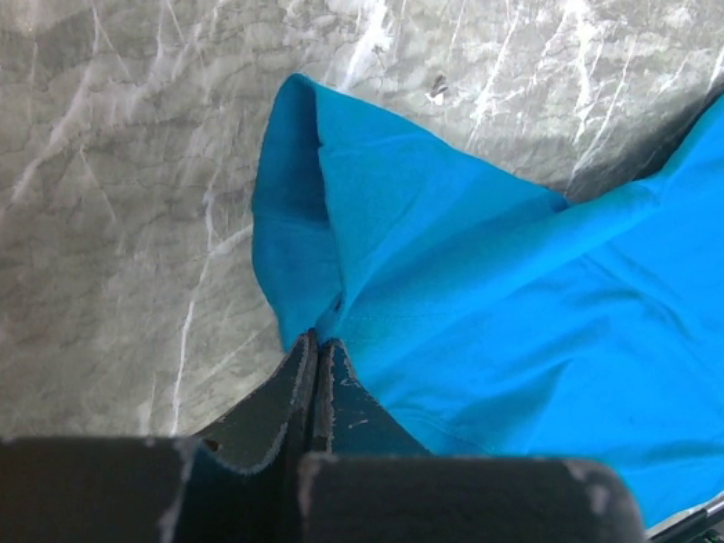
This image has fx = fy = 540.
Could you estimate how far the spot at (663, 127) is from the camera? around 32.7 cm
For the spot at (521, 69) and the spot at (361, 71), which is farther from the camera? the spot at (521, 69)
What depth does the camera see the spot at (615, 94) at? around 29.8 cm
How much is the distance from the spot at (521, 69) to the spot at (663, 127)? around 12.2 cm
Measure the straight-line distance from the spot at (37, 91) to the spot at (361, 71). around 12.0 cm
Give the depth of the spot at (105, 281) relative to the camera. around 20.4 cm
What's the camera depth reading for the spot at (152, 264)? around 21.0 cm
